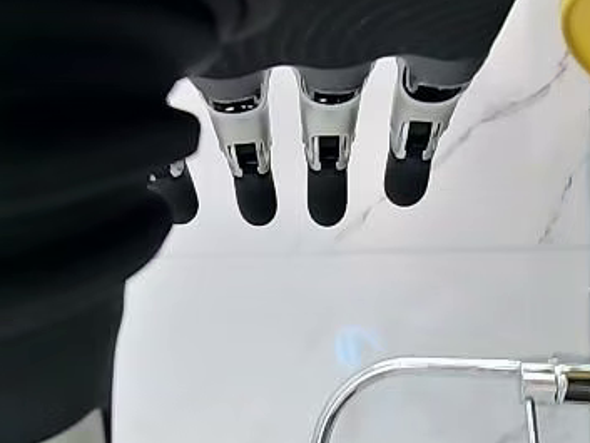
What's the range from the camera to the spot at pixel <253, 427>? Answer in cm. 67.9 cm
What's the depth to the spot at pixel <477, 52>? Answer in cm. 11.0 cm
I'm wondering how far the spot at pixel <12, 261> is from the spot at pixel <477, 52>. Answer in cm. 9.4 cm
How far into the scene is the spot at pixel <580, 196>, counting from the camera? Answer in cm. 55.7 cm
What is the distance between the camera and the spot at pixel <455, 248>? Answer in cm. 60.0 cm
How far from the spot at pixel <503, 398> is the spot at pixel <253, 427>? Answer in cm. 31.8 cm
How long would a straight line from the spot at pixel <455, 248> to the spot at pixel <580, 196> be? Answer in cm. 13.8 cm
